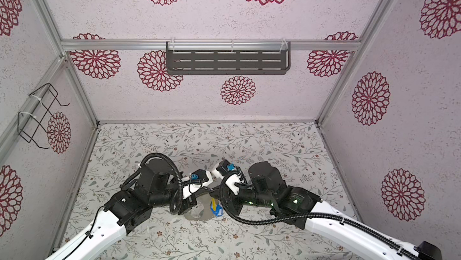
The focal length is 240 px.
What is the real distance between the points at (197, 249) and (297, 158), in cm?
61.2
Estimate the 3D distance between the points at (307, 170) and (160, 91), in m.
0.77
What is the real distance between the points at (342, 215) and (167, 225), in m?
0.60
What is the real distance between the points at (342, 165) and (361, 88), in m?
0.36
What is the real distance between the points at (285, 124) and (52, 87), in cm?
105.4
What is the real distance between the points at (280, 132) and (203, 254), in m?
0.70
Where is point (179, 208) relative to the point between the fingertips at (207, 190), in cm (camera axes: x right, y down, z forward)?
-8.1, 3.7, -5.8
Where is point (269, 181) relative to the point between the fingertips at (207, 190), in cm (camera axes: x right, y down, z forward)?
13.3, -5.0, -15.7
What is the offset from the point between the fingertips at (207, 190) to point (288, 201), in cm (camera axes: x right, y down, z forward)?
17.6, -0.6, -16.2
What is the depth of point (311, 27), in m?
0.92
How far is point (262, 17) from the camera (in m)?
0.89
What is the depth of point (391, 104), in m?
0.84
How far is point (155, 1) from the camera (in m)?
0.84
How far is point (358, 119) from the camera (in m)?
1.01
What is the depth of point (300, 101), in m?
1.19
